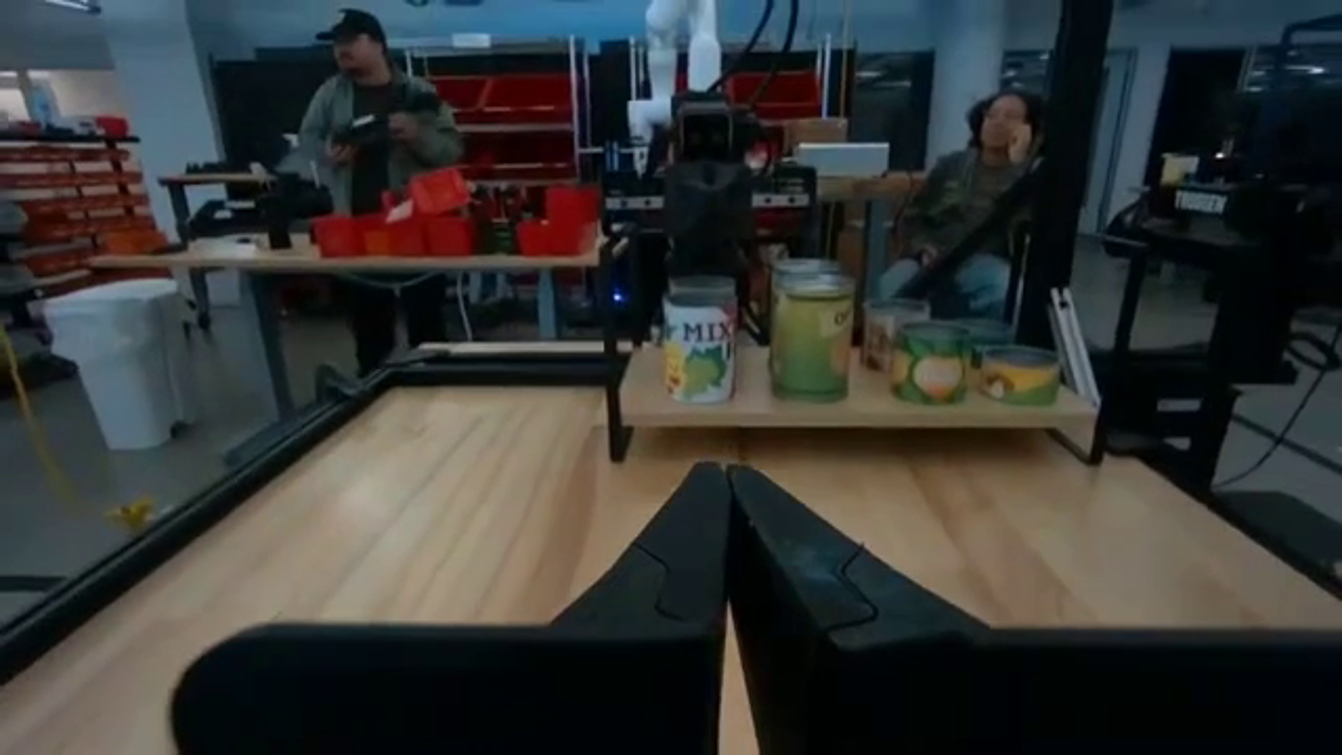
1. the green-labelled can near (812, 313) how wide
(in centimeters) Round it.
7 centimeters.
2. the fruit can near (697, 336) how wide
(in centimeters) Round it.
6 centimeters.
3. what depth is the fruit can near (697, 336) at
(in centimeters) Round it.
58 centimeters.
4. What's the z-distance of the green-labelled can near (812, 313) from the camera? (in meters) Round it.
0.57 meters.
